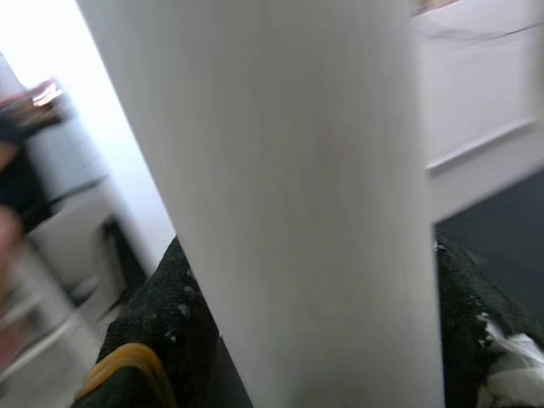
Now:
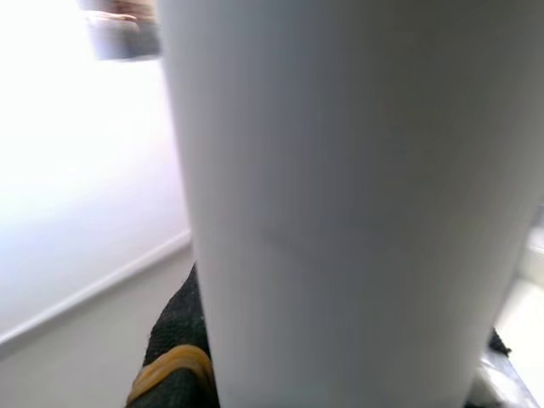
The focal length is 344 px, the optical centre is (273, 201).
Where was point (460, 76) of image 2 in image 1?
out of view
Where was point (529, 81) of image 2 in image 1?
out of view
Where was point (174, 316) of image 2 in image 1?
on the gripper
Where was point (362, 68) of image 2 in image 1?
out of view
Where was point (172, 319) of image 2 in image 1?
on the gripper
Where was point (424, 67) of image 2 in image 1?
out of view
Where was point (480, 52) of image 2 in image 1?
out of view
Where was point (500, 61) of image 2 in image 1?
out of view
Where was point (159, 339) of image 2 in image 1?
on the gripper
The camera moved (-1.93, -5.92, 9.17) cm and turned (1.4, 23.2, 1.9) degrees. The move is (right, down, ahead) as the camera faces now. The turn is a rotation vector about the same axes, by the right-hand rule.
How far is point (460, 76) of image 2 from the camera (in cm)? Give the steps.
Match in image 1: out of view, so can't triangulate
Depth by eye ~ 4.3 cm
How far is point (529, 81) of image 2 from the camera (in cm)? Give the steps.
Match in image 1: out of view, so can't triangulate
Depth by eye ~ 4.5 cm
